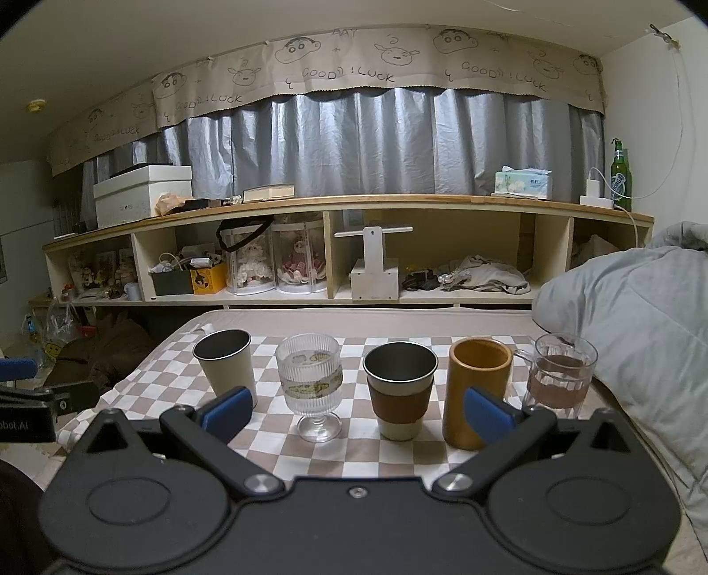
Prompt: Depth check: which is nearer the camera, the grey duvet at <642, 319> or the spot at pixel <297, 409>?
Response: The spot at pixel <297, 409>.

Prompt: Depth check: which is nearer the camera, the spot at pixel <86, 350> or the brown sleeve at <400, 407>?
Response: The brown sleeve at <400, 407>.

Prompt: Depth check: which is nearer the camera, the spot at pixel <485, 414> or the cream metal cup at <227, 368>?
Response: The spot at pixel <485, 414>.

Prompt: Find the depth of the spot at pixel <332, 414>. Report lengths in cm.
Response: It's 42.3 cm away.

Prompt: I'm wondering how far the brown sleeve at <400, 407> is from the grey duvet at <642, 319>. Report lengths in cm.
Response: Approximately 48.2 cm.

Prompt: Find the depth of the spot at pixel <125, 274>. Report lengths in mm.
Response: It's about 1097 mm away.

